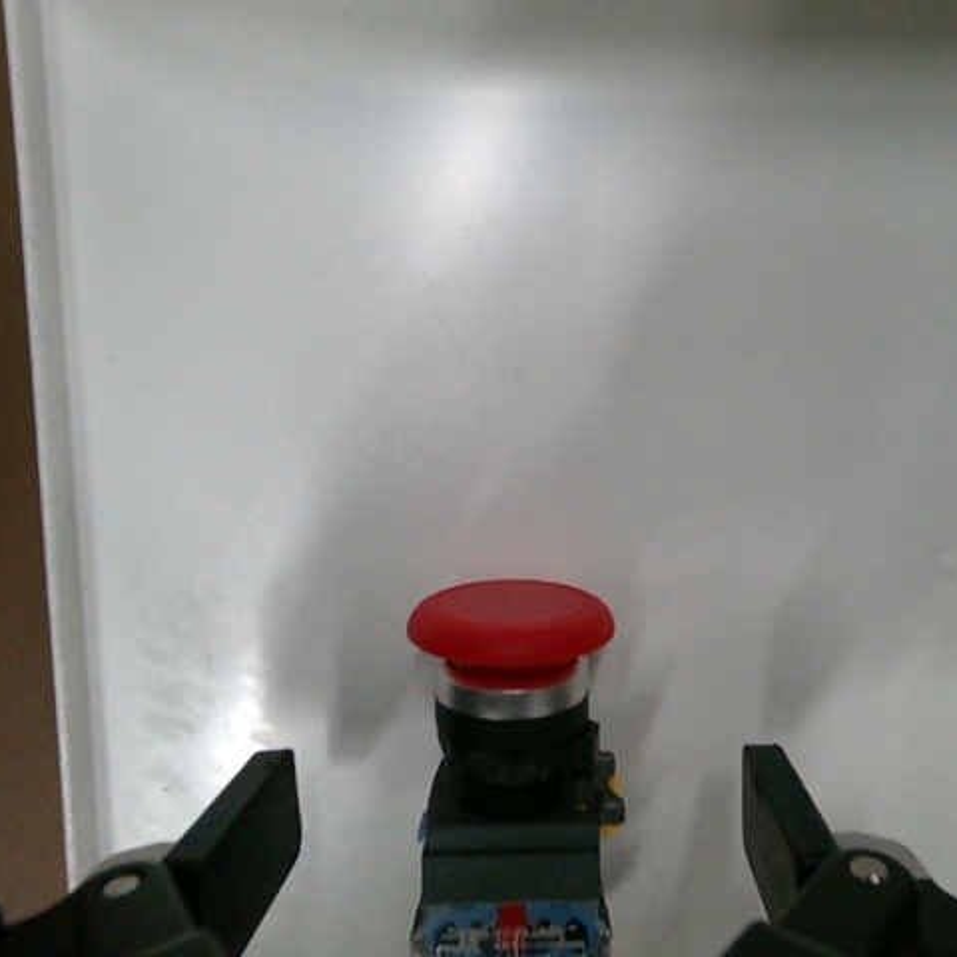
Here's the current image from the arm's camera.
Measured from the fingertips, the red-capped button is 4.2 centimeters away.
